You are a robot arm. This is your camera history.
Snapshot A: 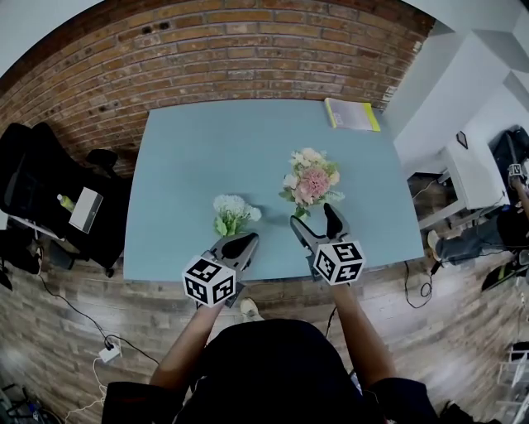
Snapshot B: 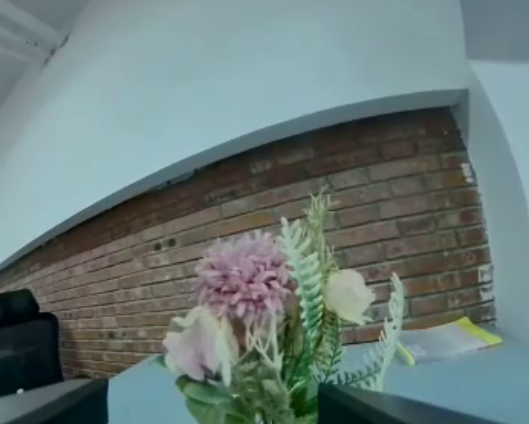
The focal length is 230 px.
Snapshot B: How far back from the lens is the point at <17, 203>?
100.5 centimeters
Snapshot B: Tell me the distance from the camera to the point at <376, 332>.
62.9 centimeters
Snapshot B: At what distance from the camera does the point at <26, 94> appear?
121.4 centimeters
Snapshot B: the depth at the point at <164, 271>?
81.8 centimeters
